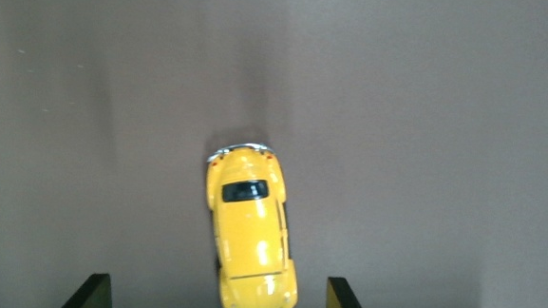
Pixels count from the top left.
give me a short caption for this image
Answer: Yellow toy car near gripper fingers
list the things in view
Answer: toy car, gripper fingertips, grey surface
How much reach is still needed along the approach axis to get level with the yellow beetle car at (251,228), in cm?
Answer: 3.8
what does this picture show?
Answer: A yellow toy car sits on a plain grey surface, with the dark tips of a gripper at the bottom edge.
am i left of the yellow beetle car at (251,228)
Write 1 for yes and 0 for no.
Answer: 1
